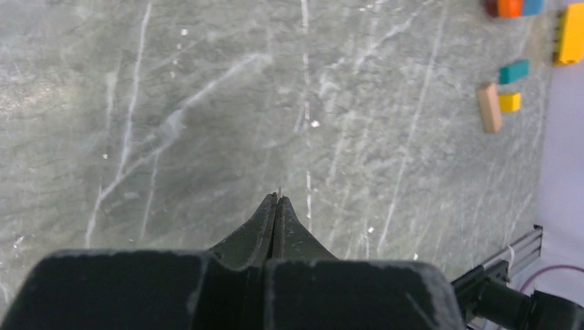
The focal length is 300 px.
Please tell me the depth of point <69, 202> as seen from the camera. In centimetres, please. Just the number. 17.6
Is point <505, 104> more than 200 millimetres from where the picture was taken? Yes
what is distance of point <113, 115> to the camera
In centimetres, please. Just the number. 18.2
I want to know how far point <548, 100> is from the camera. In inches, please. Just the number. 23.0
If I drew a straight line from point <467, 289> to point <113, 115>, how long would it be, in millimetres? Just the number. 538
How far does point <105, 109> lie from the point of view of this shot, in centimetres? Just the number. 18.0
